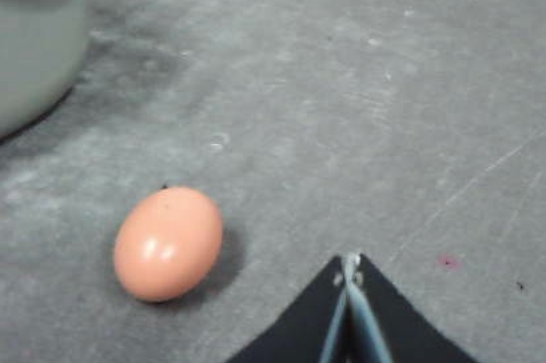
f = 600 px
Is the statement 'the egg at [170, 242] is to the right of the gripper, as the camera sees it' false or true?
False.

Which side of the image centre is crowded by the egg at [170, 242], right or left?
Left.

